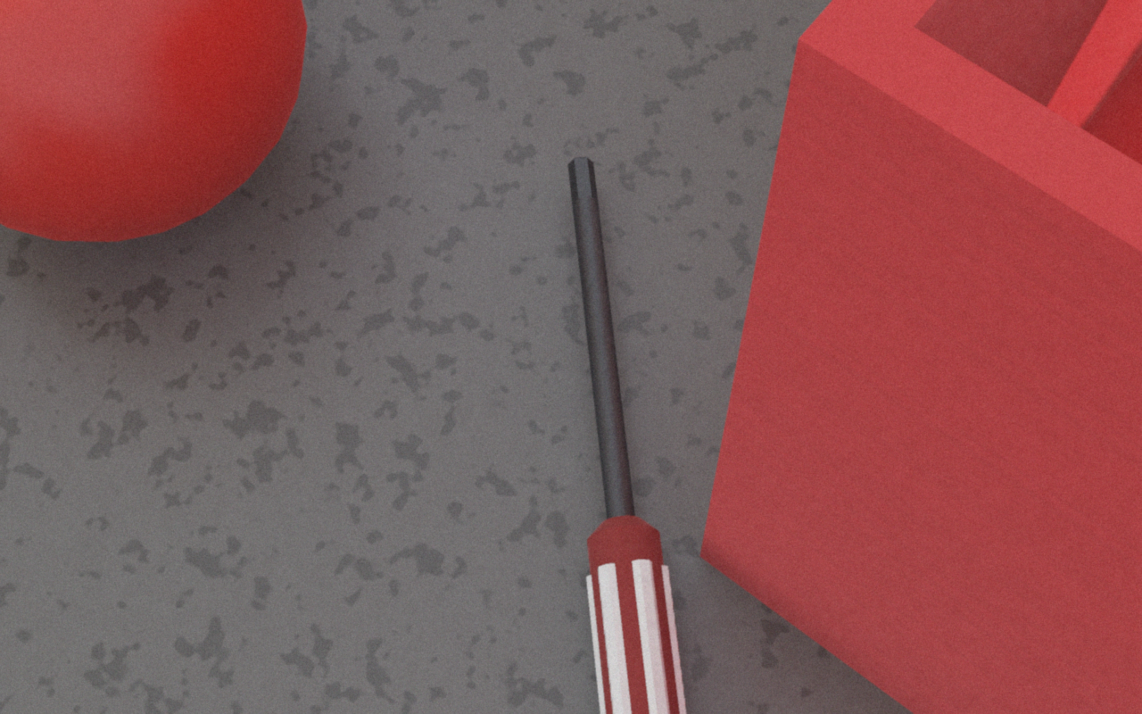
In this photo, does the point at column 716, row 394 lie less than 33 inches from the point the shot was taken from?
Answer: yes
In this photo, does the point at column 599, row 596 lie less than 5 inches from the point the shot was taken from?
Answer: no
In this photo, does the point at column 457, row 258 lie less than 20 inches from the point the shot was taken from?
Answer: yes
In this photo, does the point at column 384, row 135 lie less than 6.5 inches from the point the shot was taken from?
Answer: no
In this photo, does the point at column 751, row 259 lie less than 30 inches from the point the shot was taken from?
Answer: yes
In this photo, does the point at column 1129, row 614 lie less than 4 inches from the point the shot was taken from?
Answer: no
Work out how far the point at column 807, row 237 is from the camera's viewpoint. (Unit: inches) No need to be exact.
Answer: 8
